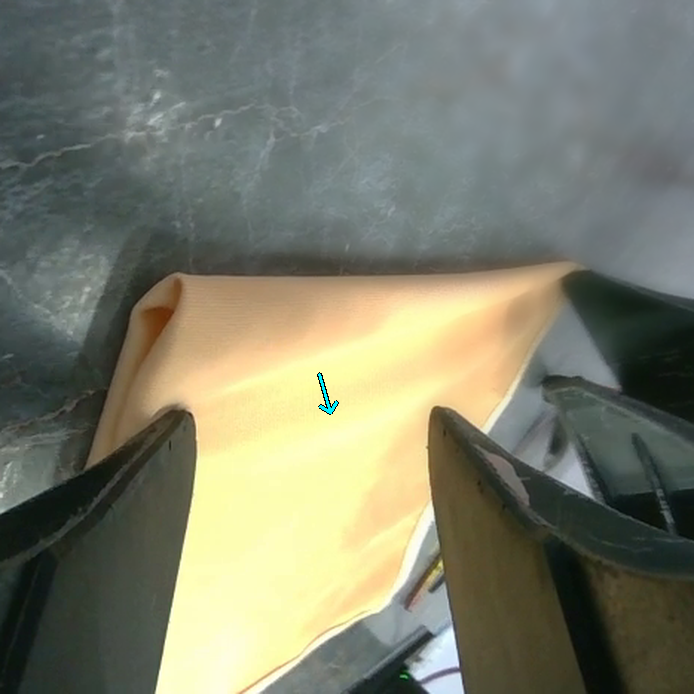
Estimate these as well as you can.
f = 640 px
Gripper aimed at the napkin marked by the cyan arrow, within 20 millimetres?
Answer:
nope
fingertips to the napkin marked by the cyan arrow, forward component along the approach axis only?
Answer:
About 30 millimetres along the axis.
